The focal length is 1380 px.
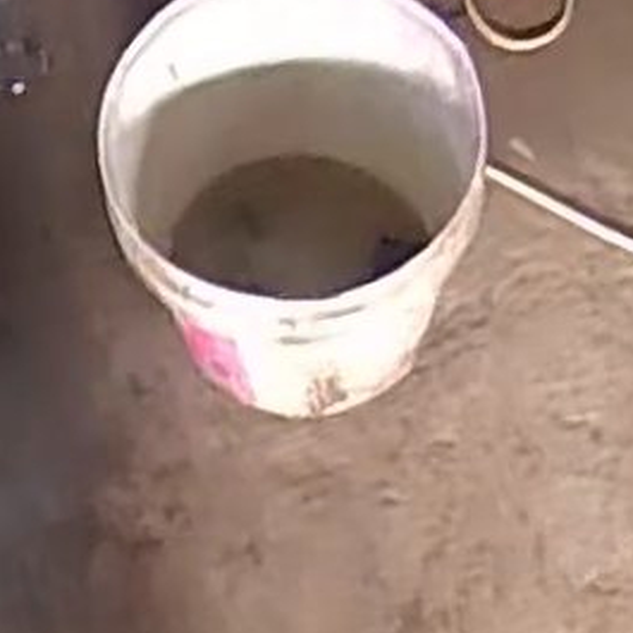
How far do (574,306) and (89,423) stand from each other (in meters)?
0.47

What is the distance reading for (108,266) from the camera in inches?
53.20

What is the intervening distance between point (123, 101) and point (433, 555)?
0.49 m

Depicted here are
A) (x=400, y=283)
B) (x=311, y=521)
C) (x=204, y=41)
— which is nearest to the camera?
(x=400, y=283)

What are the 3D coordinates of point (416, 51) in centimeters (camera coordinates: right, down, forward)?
(7.9, -21.0, 112.0)

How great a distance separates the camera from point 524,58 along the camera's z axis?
144.9 cm

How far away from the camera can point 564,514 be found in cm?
125.7

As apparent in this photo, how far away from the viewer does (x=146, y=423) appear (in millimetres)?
1285

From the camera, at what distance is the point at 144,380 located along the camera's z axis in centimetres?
130.7

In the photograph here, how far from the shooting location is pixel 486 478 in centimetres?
127.3

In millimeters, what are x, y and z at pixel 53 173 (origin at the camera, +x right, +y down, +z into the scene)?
(-268, -146, 1400)

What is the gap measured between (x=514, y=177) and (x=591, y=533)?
354 mm

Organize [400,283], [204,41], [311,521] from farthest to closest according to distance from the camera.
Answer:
[311,521] > [204,41] > [400,283]

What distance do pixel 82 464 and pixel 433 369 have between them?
0.34 m

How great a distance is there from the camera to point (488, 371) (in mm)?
1311

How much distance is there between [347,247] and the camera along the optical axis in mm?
1301

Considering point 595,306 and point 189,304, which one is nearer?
point 189,304

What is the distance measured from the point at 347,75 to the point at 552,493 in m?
0.43

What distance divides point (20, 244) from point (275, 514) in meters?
0.37

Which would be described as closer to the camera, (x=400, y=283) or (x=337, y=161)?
(x=400, y=283)

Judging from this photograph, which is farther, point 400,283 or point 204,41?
point 204,41

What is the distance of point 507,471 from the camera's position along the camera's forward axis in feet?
4.18

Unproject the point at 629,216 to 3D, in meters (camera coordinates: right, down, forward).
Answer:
(0.300, -0.095, 1.364)
